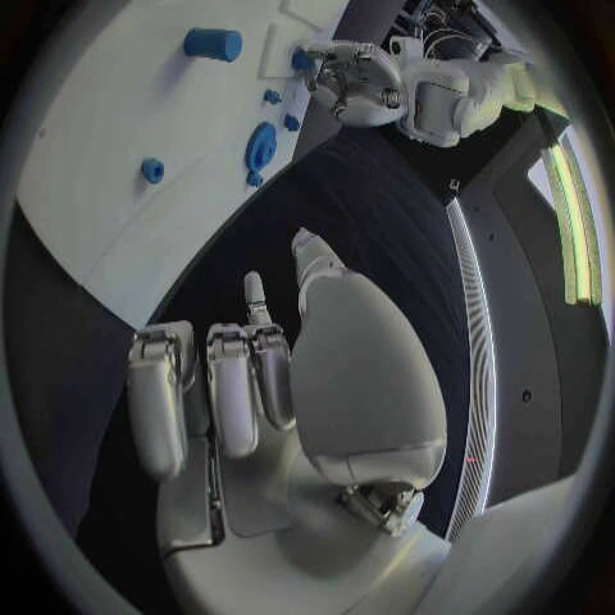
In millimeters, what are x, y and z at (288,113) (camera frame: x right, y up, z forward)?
(-23, 252, 212)

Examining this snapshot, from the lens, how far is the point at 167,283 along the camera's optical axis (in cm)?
17.2

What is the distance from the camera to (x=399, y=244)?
100.8cm

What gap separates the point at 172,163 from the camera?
9.4 centimetres

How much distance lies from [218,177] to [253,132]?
6.7 cm

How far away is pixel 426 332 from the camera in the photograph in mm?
842

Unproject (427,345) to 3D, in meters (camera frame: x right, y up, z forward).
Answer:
(0.700, -0.175, 0.813)

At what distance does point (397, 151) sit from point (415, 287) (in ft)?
6.159

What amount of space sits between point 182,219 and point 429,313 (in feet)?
3.945

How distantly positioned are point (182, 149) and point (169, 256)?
98 mm

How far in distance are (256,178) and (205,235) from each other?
0.102m

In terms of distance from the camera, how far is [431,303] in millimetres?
946

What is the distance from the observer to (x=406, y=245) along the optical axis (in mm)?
1040

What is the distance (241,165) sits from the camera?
19.7 cm

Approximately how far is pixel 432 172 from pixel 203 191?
2.767 meters

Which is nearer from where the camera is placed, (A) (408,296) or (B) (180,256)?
(B) (180,256)

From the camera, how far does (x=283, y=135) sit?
9.61 inches

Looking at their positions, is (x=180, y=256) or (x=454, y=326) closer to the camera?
(x=180, y=256)

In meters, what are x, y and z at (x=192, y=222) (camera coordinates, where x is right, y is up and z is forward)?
(-0.129, 0.079, 0.168)

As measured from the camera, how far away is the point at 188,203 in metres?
0.145
